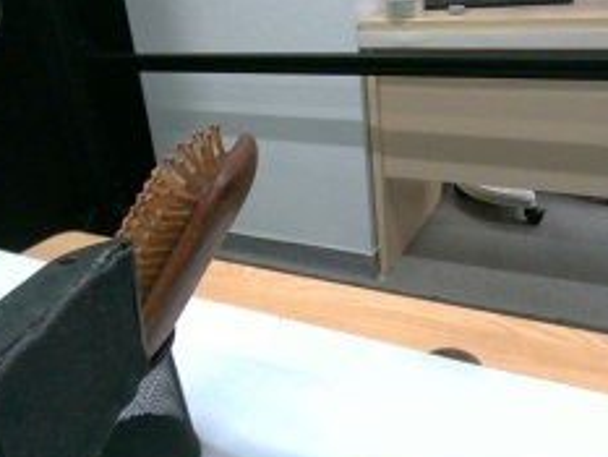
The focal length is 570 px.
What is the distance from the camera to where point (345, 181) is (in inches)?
63.14

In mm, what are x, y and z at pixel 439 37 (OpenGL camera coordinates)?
(311, 435, -1270)

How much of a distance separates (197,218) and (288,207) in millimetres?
1506

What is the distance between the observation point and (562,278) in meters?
1.589

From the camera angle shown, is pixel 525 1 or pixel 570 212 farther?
pixel 570 212

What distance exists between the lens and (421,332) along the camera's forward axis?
0.488 meters

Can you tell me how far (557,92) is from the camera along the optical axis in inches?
48.99

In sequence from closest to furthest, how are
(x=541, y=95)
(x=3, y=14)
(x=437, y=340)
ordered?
(x=437, y=340)
(x=541, y=95)
(x=3, y=14)

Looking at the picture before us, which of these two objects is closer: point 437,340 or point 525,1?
point 437,340

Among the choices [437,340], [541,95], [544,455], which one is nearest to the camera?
[544,455]

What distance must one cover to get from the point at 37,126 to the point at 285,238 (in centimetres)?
76.2

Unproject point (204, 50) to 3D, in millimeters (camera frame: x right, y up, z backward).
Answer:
(-277, 502, -1625)

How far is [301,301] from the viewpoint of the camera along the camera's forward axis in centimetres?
55.0

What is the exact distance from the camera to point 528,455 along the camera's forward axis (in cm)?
33.4

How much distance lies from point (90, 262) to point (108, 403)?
0.069 ft

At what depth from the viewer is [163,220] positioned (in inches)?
9.73

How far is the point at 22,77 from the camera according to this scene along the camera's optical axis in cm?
152.5

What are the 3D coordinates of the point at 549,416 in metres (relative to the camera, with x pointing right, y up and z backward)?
(0.161, -0.123, -0.359)

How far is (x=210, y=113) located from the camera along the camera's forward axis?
1.736 m

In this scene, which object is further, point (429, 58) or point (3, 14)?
point (3, 14)

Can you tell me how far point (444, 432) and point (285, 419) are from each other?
0.107 metres

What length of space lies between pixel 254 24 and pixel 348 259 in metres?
0.717

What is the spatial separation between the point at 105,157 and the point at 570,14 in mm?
1228
